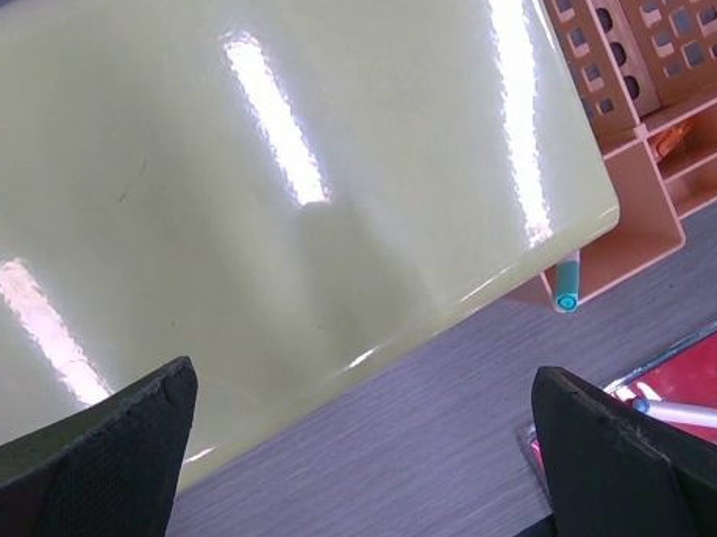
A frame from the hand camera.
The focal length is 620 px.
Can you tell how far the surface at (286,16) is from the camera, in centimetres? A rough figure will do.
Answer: The surface at (286,16) sits about 18 centimeters away.
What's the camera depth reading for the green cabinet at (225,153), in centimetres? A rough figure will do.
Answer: Roughly 18 centimeters.
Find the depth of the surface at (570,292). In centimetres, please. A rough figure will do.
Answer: Depth: 31 centimeters.
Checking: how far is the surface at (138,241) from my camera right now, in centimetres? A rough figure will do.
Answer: Somewhere near 18 centimeters.
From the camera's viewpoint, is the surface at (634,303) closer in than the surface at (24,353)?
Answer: no
